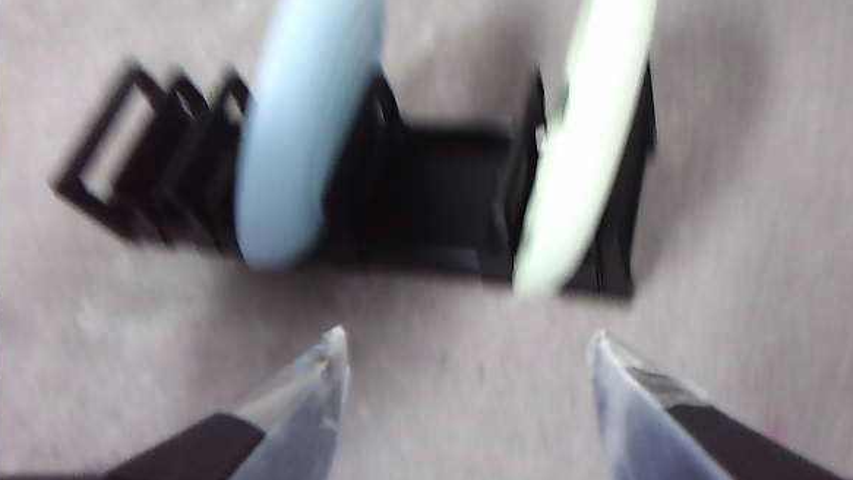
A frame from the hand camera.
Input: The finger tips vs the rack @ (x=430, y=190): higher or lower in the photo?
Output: The finger tips are lower in the photo.
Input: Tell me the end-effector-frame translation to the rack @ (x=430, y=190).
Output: You'd move 2.8 cm left, 7.4 cm down and 32.9 cm forward.
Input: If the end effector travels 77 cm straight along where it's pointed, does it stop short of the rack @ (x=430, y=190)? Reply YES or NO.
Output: NO
